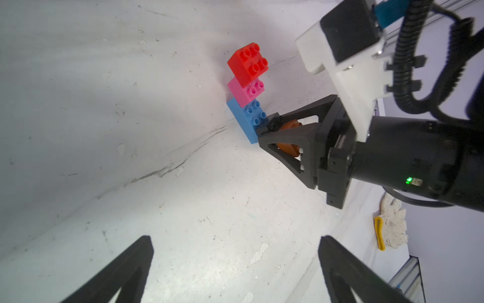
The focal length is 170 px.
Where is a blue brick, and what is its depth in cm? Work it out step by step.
Pixel: (249, 116)
Edges: (239, 123), (262, 109)
Size in the image = √((262 − 239)² + (123 − 109)²) = 27 px
Physical size ≈ 3.7 cm
Distance from the camera = focal length × physical size ÷ size in the image = 170 × 3.7 ÷ 27 = 23.3 cm
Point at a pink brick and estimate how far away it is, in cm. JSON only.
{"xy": [244, 95], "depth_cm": 20.3}
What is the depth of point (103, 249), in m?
0.137
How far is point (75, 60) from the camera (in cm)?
14.4
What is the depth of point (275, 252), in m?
0.233
